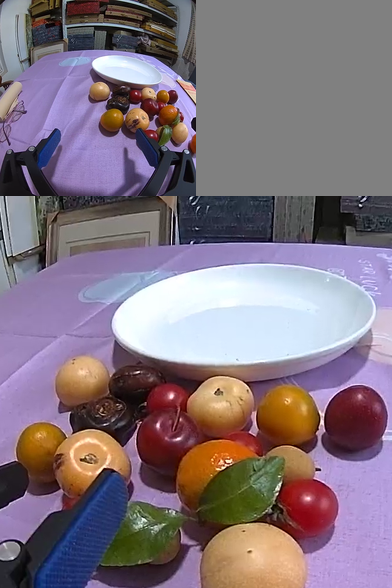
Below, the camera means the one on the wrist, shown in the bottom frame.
| deeper of the wide white oval plate at pixel (141, 327) and the pale yellow round pear at pixel (253, 570) | wide white oval plate |
| distance the wide white oval plate at pixel (141, 327) to the pale yellow round pear at pixel (253, 570) (cm) | 29.0 |
| est. distance the point at (41, 233) to the point at (99, 234) (cm) | 36.1 |
